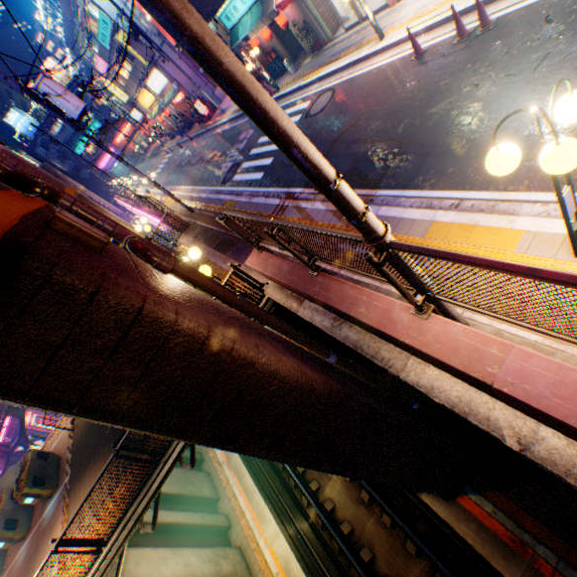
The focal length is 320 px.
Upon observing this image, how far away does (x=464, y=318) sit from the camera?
454 cm

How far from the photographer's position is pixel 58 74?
6018cm

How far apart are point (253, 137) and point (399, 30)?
8.65 metres

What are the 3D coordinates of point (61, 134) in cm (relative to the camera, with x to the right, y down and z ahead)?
(-4404, -2979, 6255)

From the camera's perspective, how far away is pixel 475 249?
16.2 feet

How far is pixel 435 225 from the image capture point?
5.70m

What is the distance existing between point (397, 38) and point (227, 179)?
9621mm

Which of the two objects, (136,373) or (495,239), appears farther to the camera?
(495,239)

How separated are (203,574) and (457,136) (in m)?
14.6

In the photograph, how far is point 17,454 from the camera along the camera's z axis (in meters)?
26.4

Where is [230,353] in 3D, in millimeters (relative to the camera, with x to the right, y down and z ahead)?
(-695, 784, 3845)

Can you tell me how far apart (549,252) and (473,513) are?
754 cm

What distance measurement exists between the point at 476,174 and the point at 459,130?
4.91 ft

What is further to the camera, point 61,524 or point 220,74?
point 61,524

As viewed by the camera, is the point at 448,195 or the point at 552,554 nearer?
the point at 448,195

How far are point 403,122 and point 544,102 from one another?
128 inches

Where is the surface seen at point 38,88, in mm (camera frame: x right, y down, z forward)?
(-9755, -7779, 12627)

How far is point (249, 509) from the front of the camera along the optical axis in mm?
13012

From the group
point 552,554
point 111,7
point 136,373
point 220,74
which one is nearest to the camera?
point 220,74

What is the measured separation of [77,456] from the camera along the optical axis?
11853mm

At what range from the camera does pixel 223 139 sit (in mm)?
21985

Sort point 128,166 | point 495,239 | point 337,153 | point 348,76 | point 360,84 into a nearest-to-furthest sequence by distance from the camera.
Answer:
point 495,239
point 337,153
point 360,84
point 348,76
point 128,166

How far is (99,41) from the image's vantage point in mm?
28149
